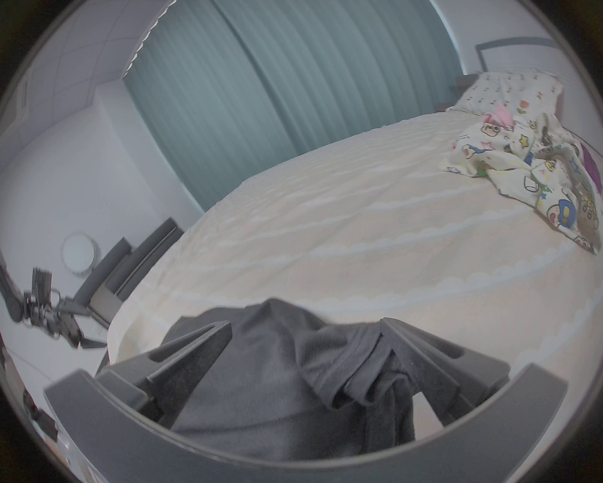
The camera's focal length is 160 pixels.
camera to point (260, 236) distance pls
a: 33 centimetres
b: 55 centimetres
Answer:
a: 33 centimetres
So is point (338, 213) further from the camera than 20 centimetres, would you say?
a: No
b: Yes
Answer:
b: Yes
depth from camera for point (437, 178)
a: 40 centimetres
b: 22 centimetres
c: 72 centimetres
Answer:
b: 22 centimetres
